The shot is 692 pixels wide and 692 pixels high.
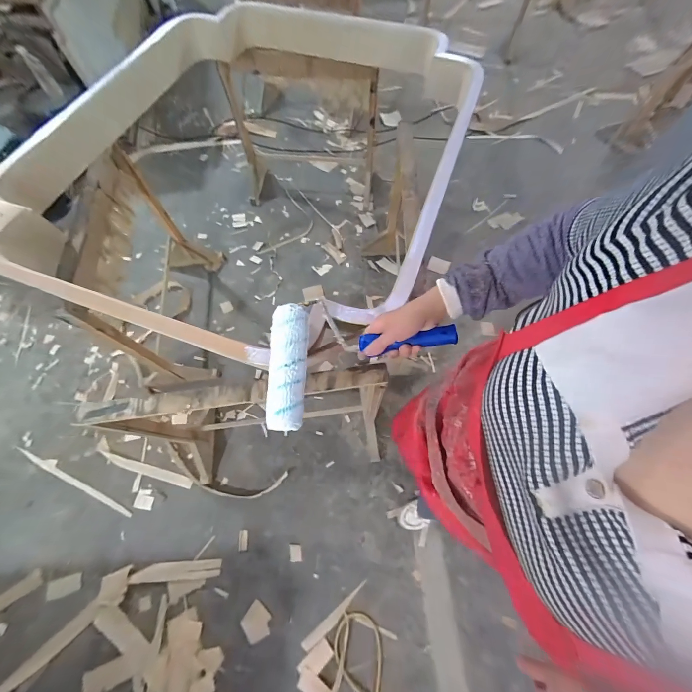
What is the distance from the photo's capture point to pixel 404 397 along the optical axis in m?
1.460

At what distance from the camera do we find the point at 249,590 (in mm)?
1178

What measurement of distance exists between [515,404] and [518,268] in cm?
23.6

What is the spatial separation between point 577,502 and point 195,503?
1417 mm

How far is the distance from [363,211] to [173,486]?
1.838 meters

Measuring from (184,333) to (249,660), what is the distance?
49.78 inches

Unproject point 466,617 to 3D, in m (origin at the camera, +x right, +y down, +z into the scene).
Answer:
(0.460, 1.032, 1.146)

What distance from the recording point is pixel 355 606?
3.776ft

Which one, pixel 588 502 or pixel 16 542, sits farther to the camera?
pixel 16 542

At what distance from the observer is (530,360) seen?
0.243 meters

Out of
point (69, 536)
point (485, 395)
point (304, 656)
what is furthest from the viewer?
point (69, 536)

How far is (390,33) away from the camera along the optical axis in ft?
3.582

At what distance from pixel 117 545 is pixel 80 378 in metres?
0.912

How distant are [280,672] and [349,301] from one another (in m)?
1.578

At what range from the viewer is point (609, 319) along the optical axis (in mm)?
195

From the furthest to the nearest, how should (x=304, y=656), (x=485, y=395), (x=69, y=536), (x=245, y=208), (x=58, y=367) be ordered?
(x=245, y=208) → (x=58, y=367) → (x=69, y=536) → (x=304, y=656) → (x=485, y=395)

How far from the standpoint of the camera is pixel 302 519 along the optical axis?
1.263 m

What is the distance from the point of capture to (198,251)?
1.750 metres

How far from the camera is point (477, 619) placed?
1.147 meters

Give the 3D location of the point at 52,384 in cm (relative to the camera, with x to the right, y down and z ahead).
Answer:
(-154.6, 20.5, 158.6)

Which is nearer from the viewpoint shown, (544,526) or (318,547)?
(544,526)

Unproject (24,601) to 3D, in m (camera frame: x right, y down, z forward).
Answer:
(-1.277, 1.013, 1.195)

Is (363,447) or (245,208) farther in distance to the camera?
(245,208)
